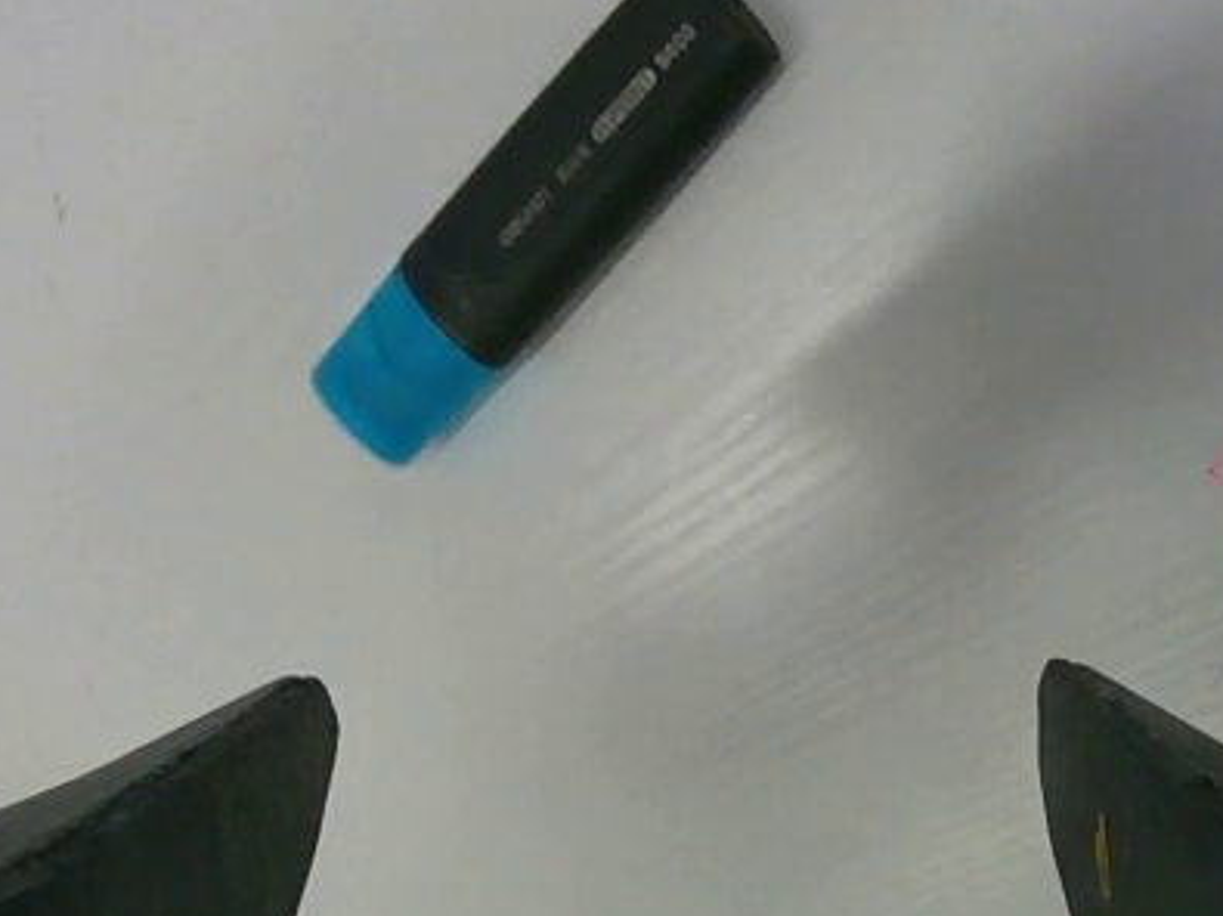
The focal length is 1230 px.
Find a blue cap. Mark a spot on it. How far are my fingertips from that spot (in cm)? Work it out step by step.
Where the fingertips would meet: at (680, 702), depth ≈ 14.9 cm
Blue cap: at (397, 382), depth ≈ 22.1 cm
Ahead = object depth − fingertip depth = 22.1 − 14.9 = 7.2 cm
Right of the fingertips ≈ -5.4 cm
Down from the fingertips ≈ -4.8 cm
Distance = √(ahead² + right² + down²) = √(7.2² + (-5.4)² + (-4.8)²) = 10.2 cm
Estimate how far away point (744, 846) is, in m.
0.24
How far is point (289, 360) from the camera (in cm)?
24.9
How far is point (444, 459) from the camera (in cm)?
24.1
